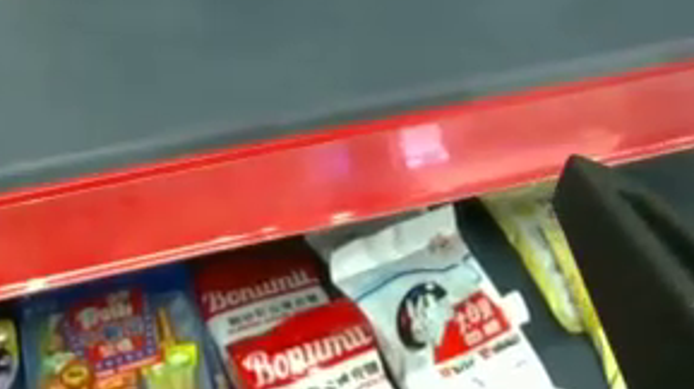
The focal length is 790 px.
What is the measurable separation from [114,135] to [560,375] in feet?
1.711

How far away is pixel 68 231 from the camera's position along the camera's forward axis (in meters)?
0.267

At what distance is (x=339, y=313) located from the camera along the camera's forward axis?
658mm

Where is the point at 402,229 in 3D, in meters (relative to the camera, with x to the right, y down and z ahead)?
(0.045, 0.032, 0.709)

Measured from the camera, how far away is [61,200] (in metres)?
0.262

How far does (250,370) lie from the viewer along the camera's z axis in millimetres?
615

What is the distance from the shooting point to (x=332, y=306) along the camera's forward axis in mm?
665

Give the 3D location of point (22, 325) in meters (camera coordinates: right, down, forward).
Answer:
(-0.273, 0.112, 0.621)

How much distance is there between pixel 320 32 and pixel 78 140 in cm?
12.1

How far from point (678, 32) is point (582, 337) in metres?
0.424

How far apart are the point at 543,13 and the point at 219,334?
0.404 metres

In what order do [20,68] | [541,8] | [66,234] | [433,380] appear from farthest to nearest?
[433,380], [541,8], [20,68], [66,234]

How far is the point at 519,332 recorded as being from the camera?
0.694 metres

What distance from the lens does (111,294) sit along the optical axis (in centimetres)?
65.4

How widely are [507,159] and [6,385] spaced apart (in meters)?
0.461

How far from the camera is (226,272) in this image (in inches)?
28.15

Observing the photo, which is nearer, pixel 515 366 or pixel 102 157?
pixel 102 157

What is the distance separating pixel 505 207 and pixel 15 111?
600mm

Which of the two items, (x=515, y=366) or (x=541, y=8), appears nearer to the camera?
(x=541, y=8)

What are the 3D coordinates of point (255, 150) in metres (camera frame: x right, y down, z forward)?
(-0.034, -0.016, 0.287)

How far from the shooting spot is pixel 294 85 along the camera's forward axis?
0.313m

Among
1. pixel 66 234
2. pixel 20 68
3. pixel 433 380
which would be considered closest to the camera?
pixel 66 234

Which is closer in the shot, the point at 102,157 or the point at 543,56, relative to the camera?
the point at 102,157
